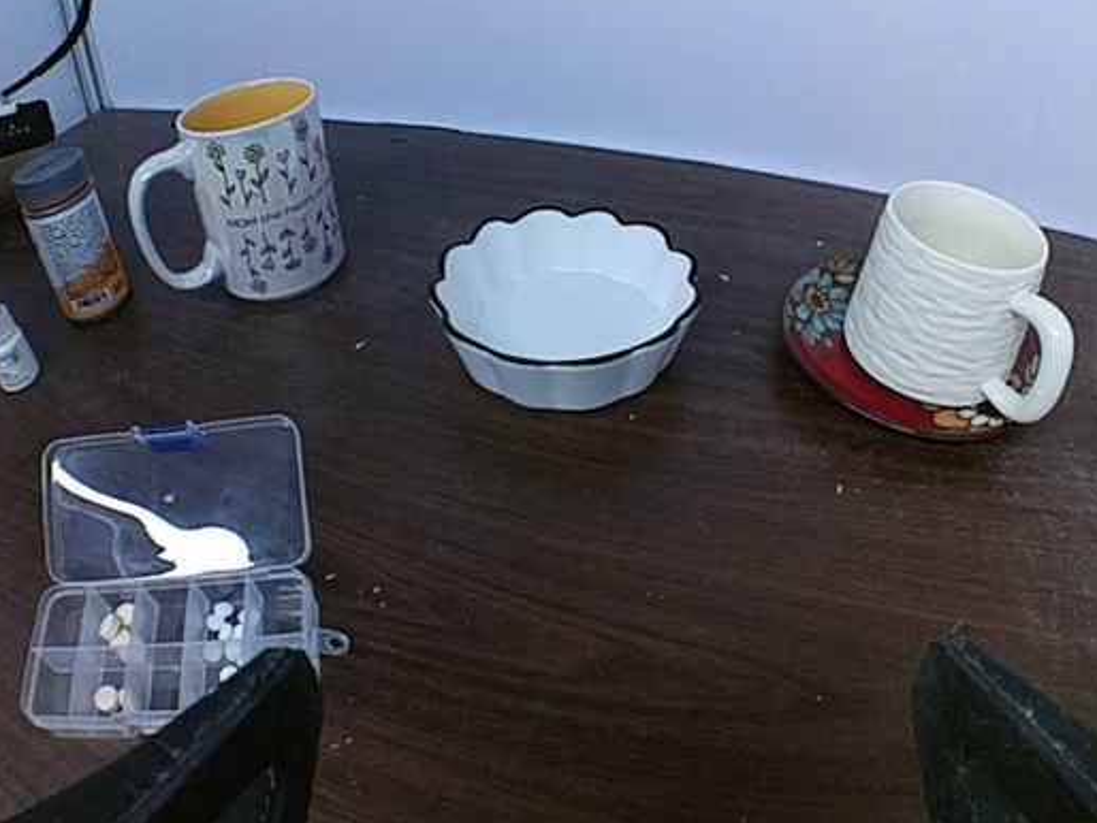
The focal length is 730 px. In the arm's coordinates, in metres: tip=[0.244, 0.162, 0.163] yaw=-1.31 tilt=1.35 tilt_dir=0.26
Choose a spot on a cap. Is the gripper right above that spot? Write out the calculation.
Cap: pixel (56, 173)
Where the gripper would land: below the image
Error right in the image ~ -0.331 m
Error up in the image ~ 0.282 m
Image right, in the arm's axes = (cos(yaw), sin(yaw)) = (cos(-1.31), sin(-1.31)) = (0.258, -0.966)
Image up, in the arm's axes = (-sin(yaw), cos(yaw)) = (0.966, 0.258)
Move = error right * image right + error up * image up = -0.331 * (0.258, -0.966) + 0.282 * (0.966, 0.258) = (0.187, 0.393) m
New position = tip + move = (0.244, 0.162) + (0.187, 0.393) = (0.431, 0.555) m
Length of the move = sqrt(0.187**2 + 0.393**2) = 0.435 m
Lined up (within 0.02 m)? 0.435 >= 0.02, so no
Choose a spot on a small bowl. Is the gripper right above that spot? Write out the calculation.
Small bowl: pixel (564, 308)
Where the gripper would land: below the image
Error right in the image ~ -0.027 m
Error up in the image ~ 0.290 m
Image right, in the arm's axes = (cos(yaw), sin(yaw)) = (cos(-1.31), sin(-1.31)) = (0.258, -0.966)
Image up, in the arm's axes = (-sin(yaw), cos(yaw)) = (0.966, 0.258)
Move = error right * image right + error up * image up = -0.027 * (0.258, -0.966) + 0.290 * (0.966, 0.258) = (0.273, 0.101) m
New position = tip + move = (0.244, 0.162) + (0.273, 0.101) = (0.517, 0.263) m
Length of the move = sqrt(0.273**2 + 0.101**2) = 0.291 m
Lined up (within 0.02 m)? 0.291 >= 0.02, so no
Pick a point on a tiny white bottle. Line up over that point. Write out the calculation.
Tiny white bottle: pixel (13, 365)
Where the gripper would land: below the image
Error right in the image ~ -0.362 m
Error up in the image ~ 0.209 m
Image right, in the arm's axes = (cos(yaw), sin(yaw)) = (cos(-1.31), sin(-1.31)) = (0.258, -0.966)
Image up, in the arm's axes = (-sin(yaw), cos(yaw)) = (0.966, 0.258)
Move = error right * image right + error up * image up = -0.362 * (0.258, -0.966) + 0.209 * (0.966, 0.258) = (0.108, 0.404) m
New position = tip + move = (0.244, 0.162) + (0.108, 0.404) = (0.352, 0.566) m
Length of the move = sqrt(0.108**2 + 0.404**2) = 0.418 m
Lined up before moving (within 0.02 m)? 0.418 >= 0.02, so no
